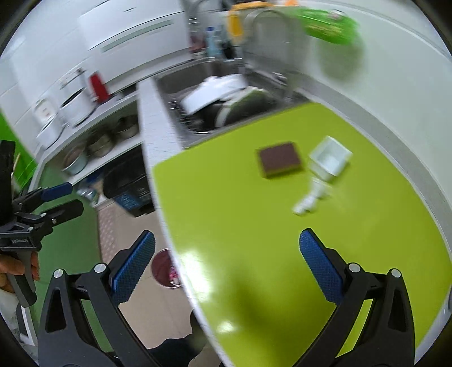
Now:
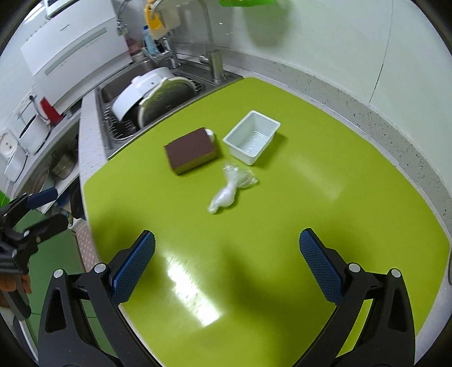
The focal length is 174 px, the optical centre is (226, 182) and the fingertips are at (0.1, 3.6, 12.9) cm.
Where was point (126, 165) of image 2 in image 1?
[208, 158]
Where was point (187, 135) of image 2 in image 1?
[278, 144]
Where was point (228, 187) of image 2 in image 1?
[313, 195]
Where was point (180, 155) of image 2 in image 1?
[271, 161]
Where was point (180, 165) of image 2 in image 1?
[271, 169]
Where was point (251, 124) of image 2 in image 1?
[327, 147]
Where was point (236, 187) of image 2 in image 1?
[317, 197]
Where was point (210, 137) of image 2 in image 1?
[297, 151]
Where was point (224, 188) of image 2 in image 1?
[308, 195]
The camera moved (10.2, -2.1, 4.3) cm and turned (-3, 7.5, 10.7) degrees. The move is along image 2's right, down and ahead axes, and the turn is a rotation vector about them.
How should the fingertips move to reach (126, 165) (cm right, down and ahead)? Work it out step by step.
Same point in image 1: (208, 158)
Lens distortion: too large to triangulate
Depth by eye ≈ 29.4 cm
Right of the camera ≈ -19.1 cm
Down from the camera ≈ -3.3 cm
Offset = (right, down, depth) - fingertips = (-19.1, -3.3, 29.4) - (0.1, 3.6, 12.9) = (-19.2, -6.9, 16.5) cm
Would closing now pinch that exact spot? no
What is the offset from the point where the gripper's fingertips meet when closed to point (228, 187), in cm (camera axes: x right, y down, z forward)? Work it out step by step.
Same point in image 1: (313, 195)
Lens distortion: too large to triangulate
Depth by eye ≈ 22.4 cm
Right of the camera = (x - centre x) · depth / focal length = (228 - 226) · 22.4 / 174 = 0.3 cm
Down from the camera = (y - centre y) · depth / focal length = (187 - 182) · 22.4 / 174 = 0.6 cm
Offset = (right, down, depth) - fingertips = (0.3, 0.6, 22.4) - (0.1, 3.6, 12.9) = (0.2, -3.0, 9.5) cm
Would closing now pinch that exact spot? no
